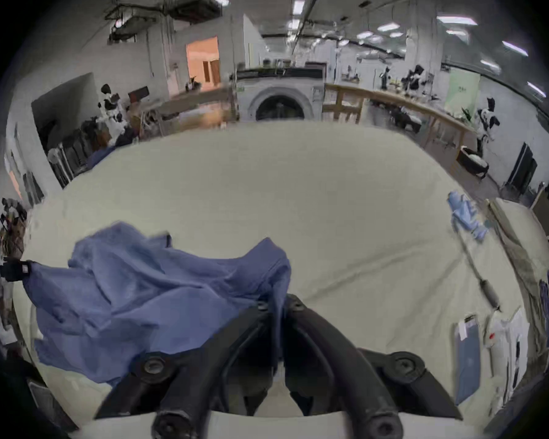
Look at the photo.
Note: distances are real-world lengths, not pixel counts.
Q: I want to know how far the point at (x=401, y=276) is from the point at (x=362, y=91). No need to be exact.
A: Close to 48 inches.
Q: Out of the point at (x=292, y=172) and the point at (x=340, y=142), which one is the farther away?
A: The point at (x=340, y=142) is more distant.
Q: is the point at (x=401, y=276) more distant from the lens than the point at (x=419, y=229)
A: no
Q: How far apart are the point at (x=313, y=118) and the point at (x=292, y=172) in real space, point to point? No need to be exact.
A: Roughly 37 inches in a straight line.
